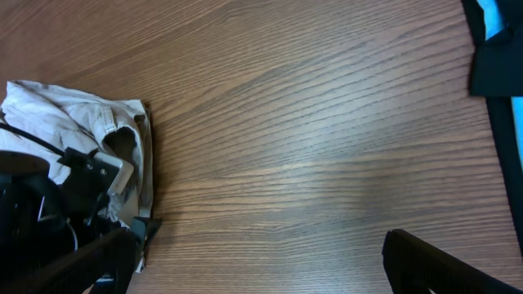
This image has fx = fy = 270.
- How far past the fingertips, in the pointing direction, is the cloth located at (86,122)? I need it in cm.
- 24.0 centimeters.
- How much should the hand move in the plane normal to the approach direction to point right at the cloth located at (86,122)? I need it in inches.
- 8.6 inches left, 1.6 inches down.
